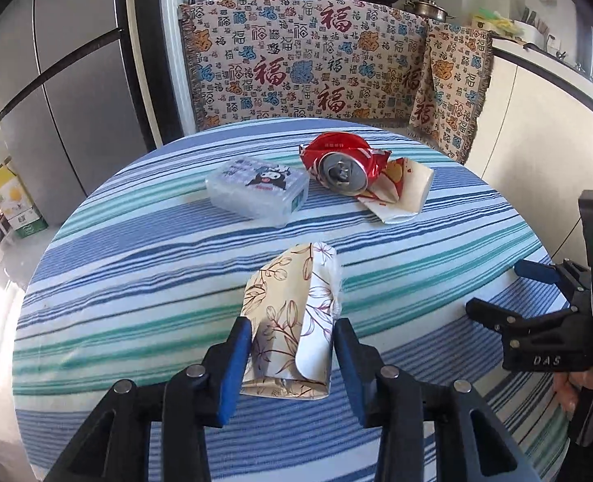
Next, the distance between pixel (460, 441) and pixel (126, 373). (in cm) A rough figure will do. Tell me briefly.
About 19 cm.

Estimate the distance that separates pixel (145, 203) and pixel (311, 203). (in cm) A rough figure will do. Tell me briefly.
20 cm or so.

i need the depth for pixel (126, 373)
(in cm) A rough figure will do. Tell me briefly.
About 13 cm.

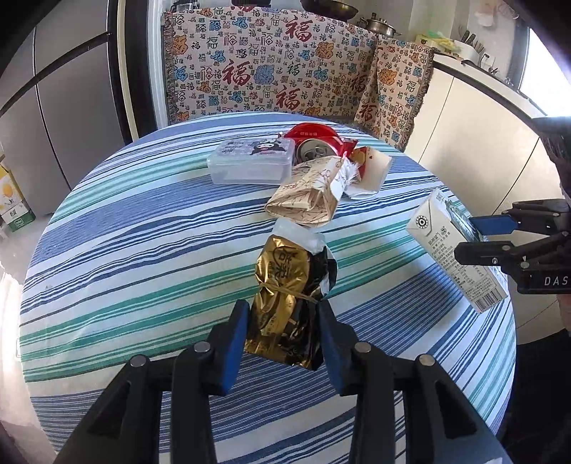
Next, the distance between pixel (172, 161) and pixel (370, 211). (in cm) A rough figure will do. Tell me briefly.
About 27 cm.

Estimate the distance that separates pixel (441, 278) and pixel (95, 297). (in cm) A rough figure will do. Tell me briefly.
34 cm or so.

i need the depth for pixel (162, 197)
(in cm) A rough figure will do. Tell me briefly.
About 22 cm.

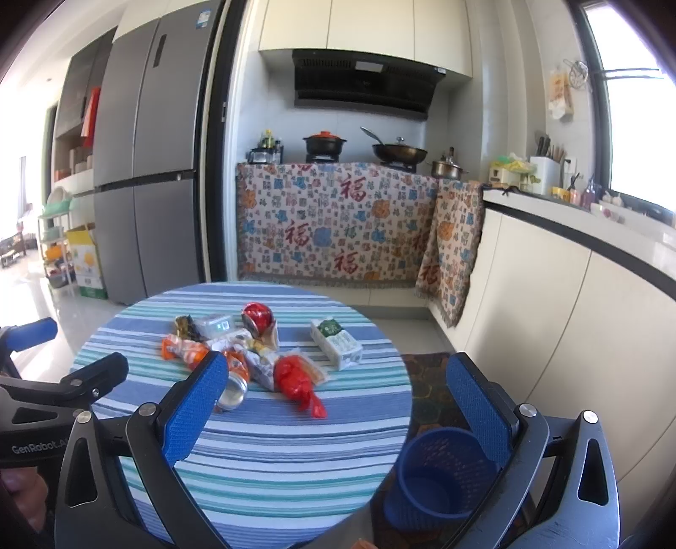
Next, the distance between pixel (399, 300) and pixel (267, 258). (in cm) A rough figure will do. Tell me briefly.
About 75 cm.

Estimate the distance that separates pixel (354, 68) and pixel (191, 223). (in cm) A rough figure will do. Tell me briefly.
134 cm or so.

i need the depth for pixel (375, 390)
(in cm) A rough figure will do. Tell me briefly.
About 39 cm.

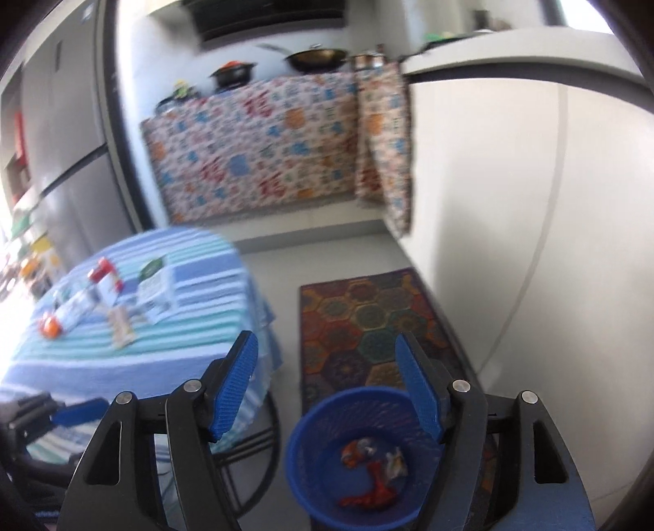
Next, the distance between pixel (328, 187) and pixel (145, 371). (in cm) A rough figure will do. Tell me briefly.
About 103 cm.

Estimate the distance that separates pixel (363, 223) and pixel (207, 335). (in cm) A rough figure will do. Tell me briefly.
108 cm or so.

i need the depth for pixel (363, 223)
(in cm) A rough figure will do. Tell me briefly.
About 124 cm.

